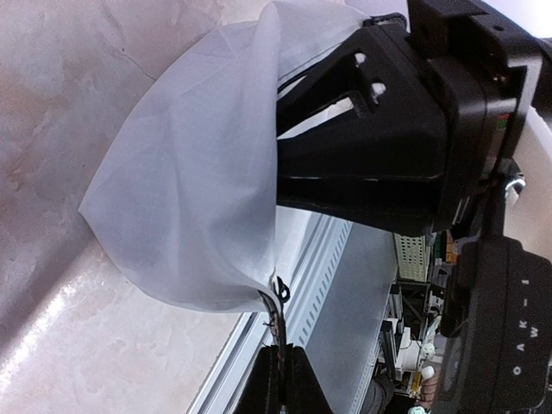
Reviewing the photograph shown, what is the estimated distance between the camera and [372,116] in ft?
0.266

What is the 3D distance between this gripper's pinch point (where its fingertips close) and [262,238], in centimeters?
4.1

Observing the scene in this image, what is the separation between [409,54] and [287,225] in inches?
8.70

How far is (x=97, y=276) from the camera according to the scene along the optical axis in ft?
0.429

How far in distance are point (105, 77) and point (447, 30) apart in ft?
0.495

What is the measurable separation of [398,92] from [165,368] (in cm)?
19.0

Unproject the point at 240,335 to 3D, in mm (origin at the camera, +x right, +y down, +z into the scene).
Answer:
(-29, 102, 229)

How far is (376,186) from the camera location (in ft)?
0.339

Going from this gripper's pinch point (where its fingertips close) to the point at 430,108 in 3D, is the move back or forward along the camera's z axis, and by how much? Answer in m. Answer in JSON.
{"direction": "back", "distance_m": 0.024}

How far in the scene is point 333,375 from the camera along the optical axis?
0.414 metres

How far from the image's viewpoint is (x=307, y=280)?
1.064ft

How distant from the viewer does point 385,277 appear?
0.700m

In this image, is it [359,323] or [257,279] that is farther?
[359,323]

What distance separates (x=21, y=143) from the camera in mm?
97

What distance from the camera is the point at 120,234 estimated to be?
0.401 feet

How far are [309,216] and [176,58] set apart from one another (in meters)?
0.214

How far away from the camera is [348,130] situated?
0.278ft

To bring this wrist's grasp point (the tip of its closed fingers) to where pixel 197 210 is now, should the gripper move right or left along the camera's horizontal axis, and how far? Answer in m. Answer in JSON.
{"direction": "left", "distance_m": 0.027}

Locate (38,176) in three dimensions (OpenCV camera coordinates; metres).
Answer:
(-0.105, -0.014, 0.105)

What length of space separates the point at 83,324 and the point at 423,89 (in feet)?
0.560

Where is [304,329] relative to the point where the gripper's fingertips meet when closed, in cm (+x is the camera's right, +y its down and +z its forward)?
(2.9, 8.5, 22.6)

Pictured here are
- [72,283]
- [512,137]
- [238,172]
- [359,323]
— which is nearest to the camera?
[512,137]

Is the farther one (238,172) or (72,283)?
(72,283)

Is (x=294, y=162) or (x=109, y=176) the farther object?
(x=109, y=176)

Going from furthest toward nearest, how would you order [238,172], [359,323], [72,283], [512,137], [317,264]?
[359,323]
[317,264]
[72,283]
[238,172]
[512,137]

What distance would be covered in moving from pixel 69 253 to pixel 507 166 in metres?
0.179

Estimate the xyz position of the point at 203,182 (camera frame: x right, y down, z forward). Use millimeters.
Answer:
(-25, -9, 100)
